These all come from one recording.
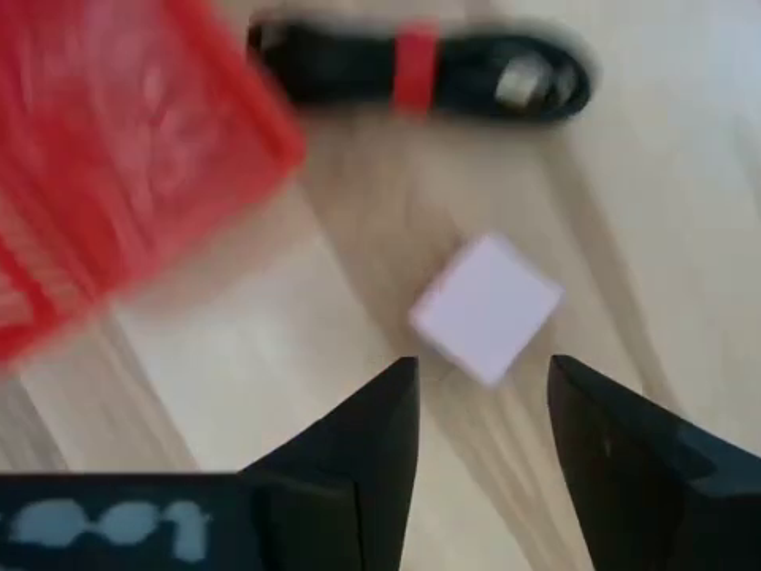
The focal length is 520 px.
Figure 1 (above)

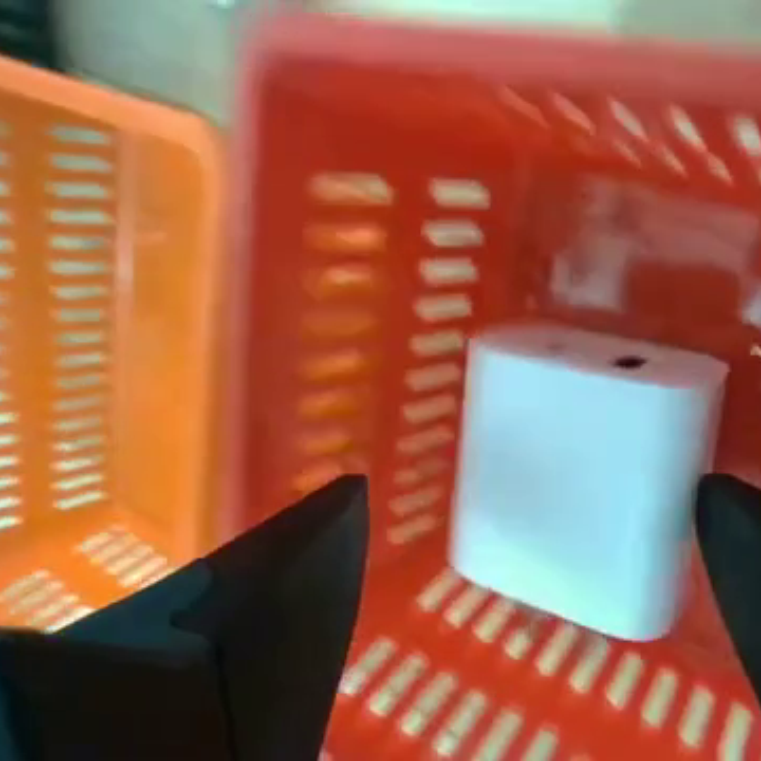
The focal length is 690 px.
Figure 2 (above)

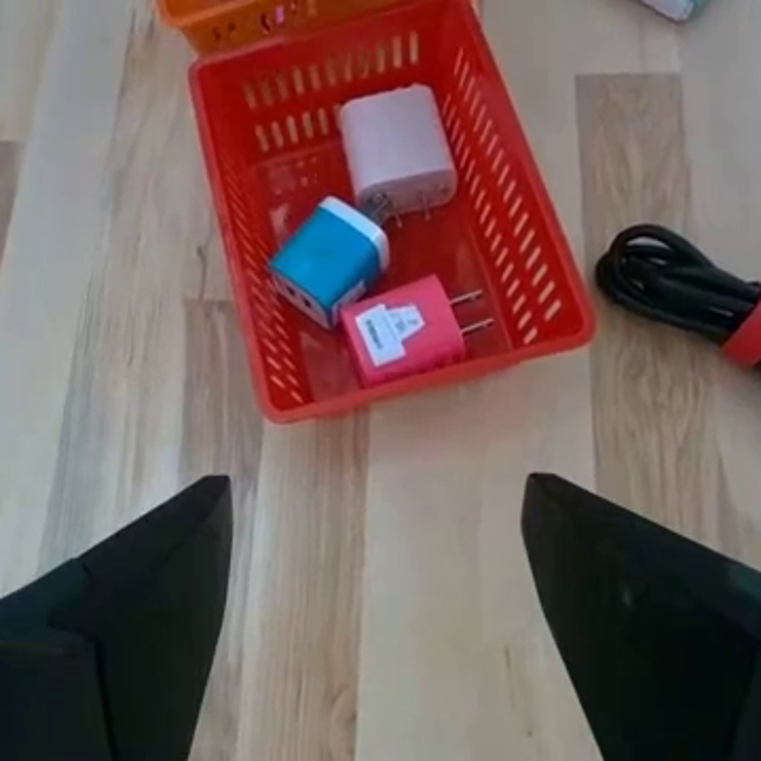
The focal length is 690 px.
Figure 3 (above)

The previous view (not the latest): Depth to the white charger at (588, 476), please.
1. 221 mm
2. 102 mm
2. 102 mm
